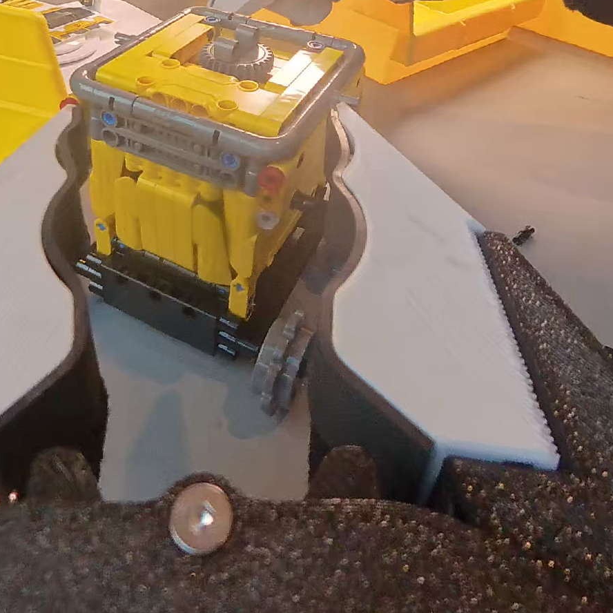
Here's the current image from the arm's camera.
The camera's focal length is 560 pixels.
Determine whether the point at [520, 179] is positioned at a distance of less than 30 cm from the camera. no
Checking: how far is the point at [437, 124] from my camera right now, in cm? 40.1 cm
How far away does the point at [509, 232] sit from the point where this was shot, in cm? 33.0 cm
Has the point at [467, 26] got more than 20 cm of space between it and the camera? yes
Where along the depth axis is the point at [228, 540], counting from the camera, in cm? 5.9 cm
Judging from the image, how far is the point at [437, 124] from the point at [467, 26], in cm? 9.5 cm
